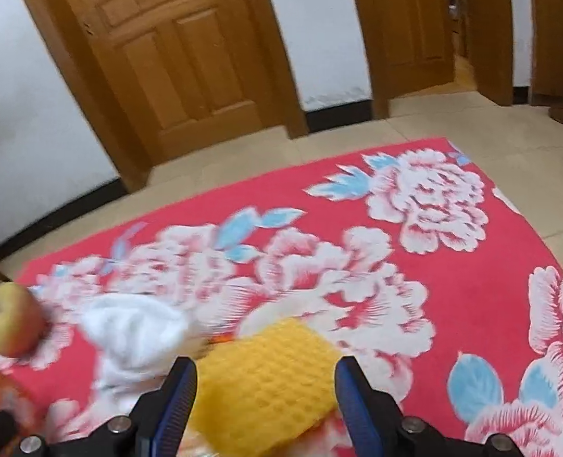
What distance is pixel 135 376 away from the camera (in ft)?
0.45

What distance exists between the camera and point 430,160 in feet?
0.91

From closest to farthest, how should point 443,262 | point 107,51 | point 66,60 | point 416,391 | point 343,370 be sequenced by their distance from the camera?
point 343,370 < point 416,391 < point 443,262 < point 66,60 < point 107,51

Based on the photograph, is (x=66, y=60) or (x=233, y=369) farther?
(x=66, y=60)

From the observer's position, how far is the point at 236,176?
1.43 m

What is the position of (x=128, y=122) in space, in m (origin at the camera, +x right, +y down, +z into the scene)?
(-0.812, -0.612, 1.540)

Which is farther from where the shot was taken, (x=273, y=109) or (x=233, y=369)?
(x=273, y=109)

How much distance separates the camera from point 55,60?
1045 millimetres

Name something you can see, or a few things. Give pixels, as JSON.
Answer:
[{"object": "yellow mesh", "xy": [269, 390]}]

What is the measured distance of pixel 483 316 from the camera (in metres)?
0.16

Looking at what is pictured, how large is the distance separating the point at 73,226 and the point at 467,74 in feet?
9.49

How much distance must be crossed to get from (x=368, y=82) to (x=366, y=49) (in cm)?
17.6

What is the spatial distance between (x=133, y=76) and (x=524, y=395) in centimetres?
178.1

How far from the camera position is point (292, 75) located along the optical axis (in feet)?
4.44

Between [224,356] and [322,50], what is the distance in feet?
4.80

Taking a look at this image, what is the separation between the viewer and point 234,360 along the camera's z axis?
14.5 cm

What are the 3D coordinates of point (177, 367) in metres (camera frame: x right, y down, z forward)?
(-0.036, 0.048, 0.100)

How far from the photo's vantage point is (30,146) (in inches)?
50.09
